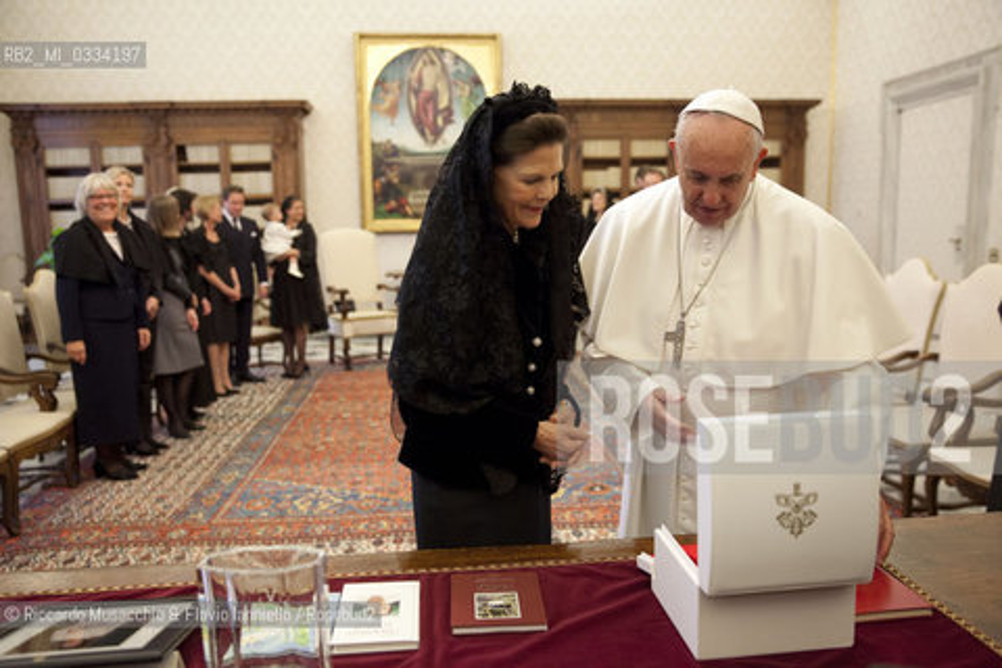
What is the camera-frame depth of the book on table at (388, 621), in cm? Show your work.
Edges: (331, 632), (420, 632)
Physical size across the line of sight ~ 14.7 cm
Size in pixels = 420 - 331 = 89 px
Focal length ~ 760 px
Depth = focal length * physical size / size in pixels = 760 * 14.7 / 89 = 125.5 cm
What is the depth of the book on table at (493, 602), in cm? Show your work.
Edges: (450, 605), (544, 601)
Physical size across the line of sight ~ 16.0 cm
Size in pixels = sqrt((544 - 450)**2 + (605 - 601)**2) = 94 px
Depth = focal length * physical size / size in pixels = 760 * 16.0 / 94 = 129.4 cm
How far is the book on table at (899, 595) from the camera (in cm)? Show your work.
Edges: (855, 606), (933, 606)
Physical size across the line of sight ~ 13.0 cm
Size in pixels = 933 - 855 = 78 px
Depth = focal length * physical size / size in pixels = 760 * 13.0 / 78 = 126.7 cm
